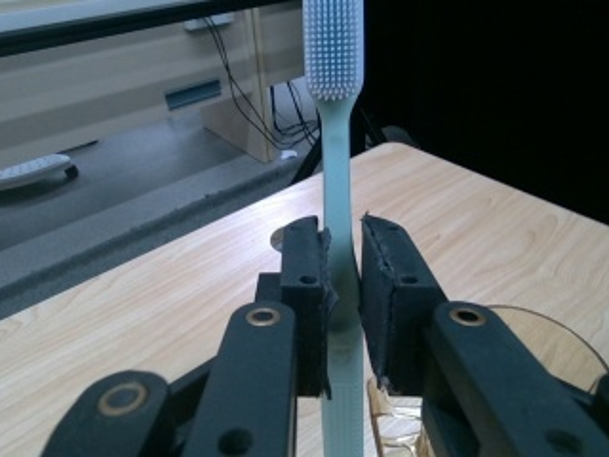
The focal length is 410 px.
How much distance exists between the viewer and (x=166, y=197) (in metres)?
1.562

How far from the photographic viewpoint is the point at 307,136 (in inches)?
74.77

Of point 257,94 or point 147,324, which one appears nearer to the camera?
point 147,324

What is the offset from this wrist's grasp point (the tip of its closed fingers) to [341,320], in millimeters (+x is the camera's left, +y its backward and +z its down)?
(-1, 11, 15)

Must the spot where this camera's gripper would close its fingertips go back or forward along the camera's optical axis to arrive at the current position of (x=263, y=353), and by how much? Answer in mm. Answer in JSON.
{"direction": "back", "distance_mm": 51}

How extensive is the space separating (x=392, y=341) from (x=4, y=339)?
385 mm

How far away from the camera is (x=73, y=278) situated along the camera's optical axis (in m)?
1.229

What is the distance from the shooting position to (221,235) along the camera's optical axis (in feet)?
1.456

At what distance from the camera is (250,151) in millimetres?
1811

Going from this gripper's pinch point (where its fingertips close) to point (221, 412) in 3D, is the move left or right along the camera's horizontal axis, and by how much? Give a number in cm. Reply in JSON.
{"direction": "left", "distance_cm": 1.9}

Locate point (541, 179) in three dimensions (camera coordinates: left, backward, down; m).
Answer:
(-0.617, -1.079, -0.127)

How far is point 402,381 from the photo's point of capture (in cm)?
8.2

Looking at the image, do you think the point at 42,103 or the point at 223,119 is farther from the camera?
the point at 223,119

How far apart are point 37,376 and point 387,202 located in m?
0.373

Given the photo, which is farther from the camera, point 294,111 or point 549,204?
point 294,111

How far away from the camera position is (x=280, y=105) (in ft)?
6.213

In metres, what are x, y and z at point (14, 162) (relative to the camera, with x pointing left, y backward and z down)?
(0.850, -1.188, -0.192)

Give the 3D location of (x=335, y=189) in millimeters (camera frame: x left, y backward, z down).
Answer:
(-8, -106, -10)

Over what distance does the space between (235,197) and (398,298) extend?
1.498 meters

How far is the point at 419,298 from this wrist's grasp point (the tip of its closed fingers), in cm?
4.0

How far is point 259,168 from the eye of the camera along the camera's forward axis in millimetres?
1708

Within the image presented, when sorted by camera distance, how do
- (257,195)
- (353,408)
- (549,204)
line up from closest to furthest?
(353,408)
(549,204)
(257,195)

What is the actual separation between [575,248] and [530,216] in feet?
0.191

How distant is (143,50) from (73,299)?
112.2 cm

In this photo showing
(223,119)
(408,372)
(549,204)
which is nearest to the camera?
(408,372)

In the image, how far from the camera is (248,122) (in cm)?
171.4

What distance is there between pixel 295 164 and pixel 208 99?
439 millimetres
